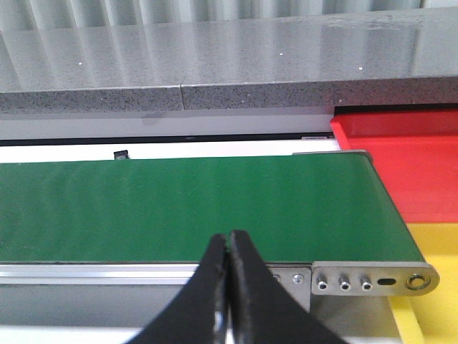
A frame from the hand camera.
The remaining forward travel before the fingers are even with the yellow plastic tray at (426, 319) is 114 millimetres.
Lining the jaws up with the yellow plastic tray at (426, 319) requires a translation of 148 millimetres right and 134 millimetres down.
